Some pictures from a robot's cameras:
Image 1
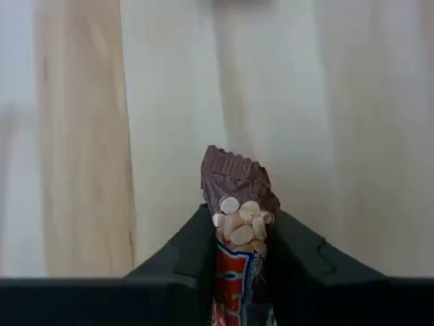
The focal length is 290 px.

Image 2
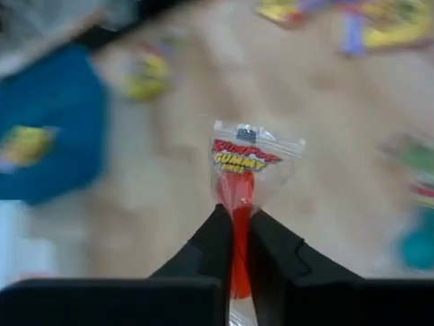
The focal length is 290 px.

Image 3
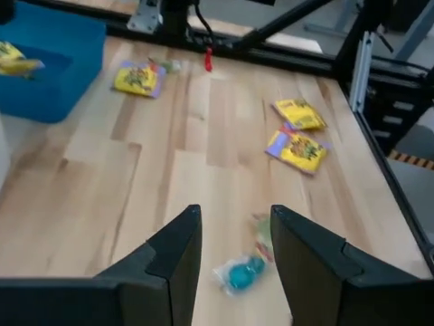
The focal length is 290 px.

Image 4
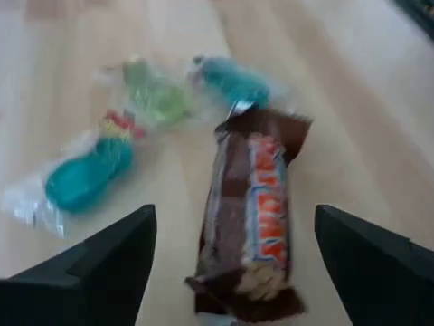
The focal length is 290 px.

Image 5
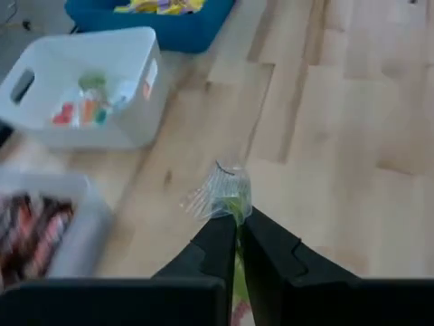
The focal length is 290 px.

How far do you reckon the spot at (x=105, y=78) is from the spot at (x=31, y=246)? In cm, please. 25.7 cm
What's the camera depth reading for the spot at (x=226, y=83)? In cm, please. 40.4 cm
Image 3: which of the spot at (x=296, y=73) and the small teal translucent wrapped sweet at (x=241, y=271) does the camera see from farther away the spot at (x=296, y=73)
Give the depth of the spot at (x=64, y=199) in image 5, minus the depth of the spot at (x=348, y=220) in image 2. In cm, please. 11.4 cm
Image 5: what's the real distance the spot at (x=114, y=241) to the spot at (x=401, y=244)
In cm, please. 27.8 cm
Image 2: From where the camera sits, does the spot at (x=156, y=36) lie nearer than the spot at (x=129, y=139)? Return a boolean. false
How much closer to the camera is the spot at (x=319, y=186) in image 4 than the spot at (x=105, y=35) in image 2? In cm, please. 33.5 cm
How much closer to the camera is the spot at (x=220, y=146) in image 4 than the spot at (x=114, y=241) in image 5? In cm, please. 17.4 cm
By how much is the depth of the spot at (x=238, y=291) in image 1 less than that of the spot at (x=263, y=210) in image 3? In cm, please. 27.8 cm
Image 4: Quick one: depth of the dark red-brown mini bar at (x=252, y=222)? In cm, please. 10.9 cm
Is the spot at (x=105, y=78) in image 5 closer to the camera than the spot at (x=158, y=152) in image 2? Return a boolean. false
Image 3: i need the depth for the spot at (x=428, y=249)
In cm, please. 36.0 cm
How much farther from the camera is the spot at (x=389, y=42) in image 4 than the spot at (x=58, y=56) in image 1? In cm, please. 6.5 cm
